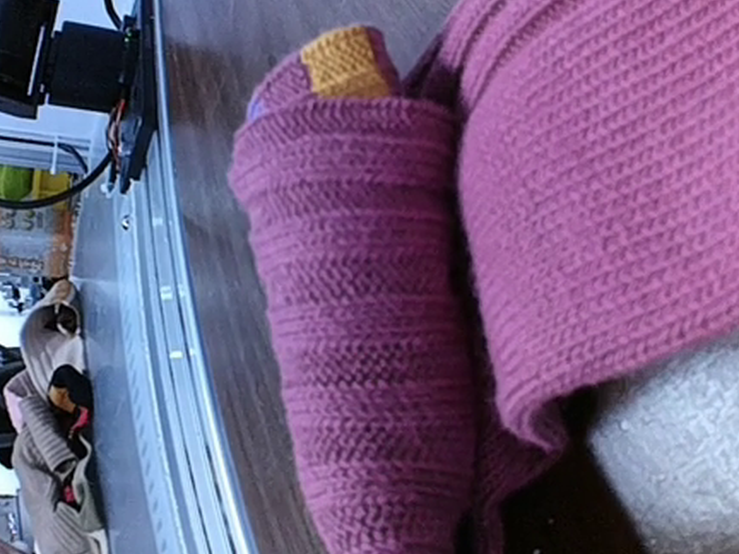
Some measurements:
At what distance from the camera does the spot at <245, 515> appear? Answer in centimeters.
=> About 18.0 centimeters.
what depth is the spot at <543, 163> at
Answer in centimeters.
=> About 6.4 centimeters.
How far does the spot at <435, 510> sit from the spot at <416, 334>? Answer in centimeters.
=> About 2.3 centimeters.
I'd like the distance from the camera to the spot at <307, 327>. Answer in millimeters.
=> About 76 millimeters.
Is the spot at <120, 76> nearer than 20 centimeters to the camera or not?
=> No.
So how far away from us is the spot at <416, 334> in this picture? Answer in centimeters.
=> About 7.4 centimeters.
